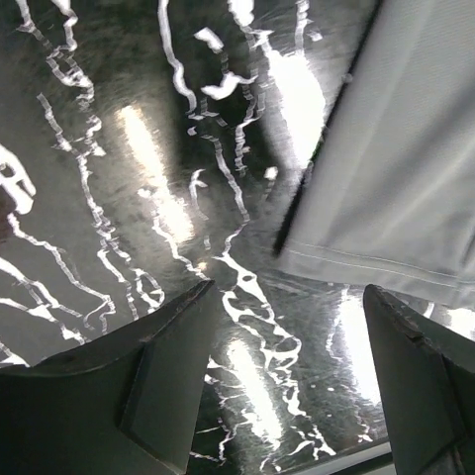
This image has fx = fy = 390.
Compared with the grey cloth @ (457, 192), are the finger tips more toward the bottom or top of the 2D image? The finger tips are nearer the bottom of the 2D image than the grey cloth @ (457, 192).
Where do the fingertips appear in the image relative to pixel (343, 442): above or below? The fingertips appear above pixel (343, 442) in the image.
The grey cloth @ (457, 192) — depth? The grey cloth lies at roughly 23.0cm from the camera.
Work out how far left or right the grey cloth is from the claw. Seen from the wrist camera, the grey cloth is offset from the fingertips by 9.8cm to the right.
